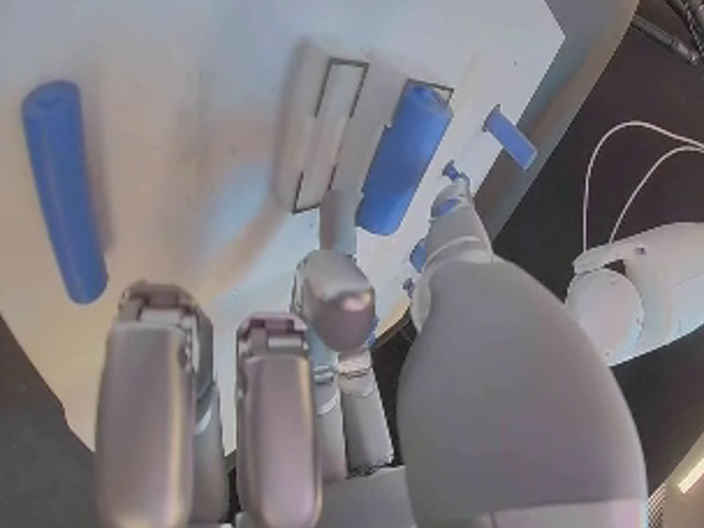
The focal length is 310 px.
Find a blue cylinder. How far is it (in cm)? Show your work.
Location: (404, 156)
Endpoints: (378, 148), (425, 169)
Size in pixels = √((425 − 378)² + (169 − 148)²) = 51 px
Real size ≈ 2.2 cm
Depth = focal length × real size / size in pixels = 310 × 2.2 / 51 = 13.4 cm
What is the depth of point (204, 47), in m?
0.07
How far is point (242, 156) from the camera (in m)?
0.10
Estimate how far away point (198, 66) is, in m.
0.07
